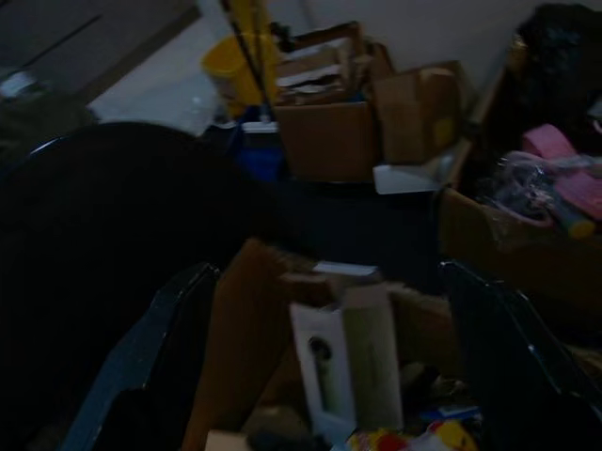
> what depth is the spot at pixel (331, 29) at
Answer in centimetres.
103.7
> Where along the depth axis is the spot at pixel (377, 423), counting from the camera? Answer in centimetres.
36.4
> Which has the lower depth value, the spot at pixel (552, 179) or the spot at pixel (86, 218)?
spot at pixel (86, 218)
> Depth to the spot at pixel (60, 181), please. Answer in centimetres.
32.8
> Please give distance of the spot at pixel (377, 423) from the spot at pixel (514, 197). Answer in centimetres.
39.3
> distance from camera to the spot at pixel (428, 416)? Answer in centimetres.
35.8
